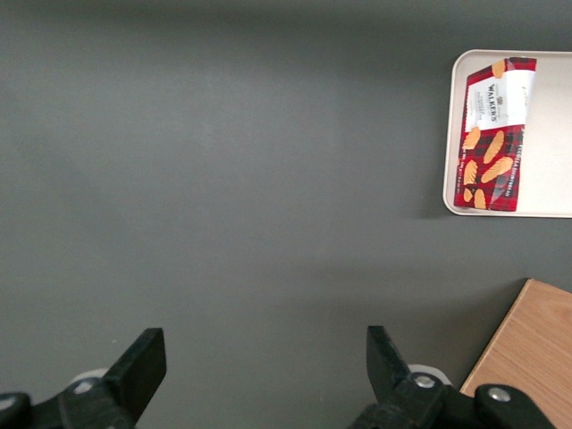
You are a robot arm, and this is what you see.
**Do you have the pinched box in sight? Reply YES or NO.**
NO

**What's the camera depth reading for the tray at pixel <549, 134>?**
about 57.2 centimetres

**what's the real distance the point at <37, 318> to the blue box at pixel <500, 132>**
not in view

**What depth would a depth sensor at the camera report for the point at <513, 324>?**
about 58.4 centimetres

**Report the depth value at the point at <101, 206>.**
about 59.3 centimetres

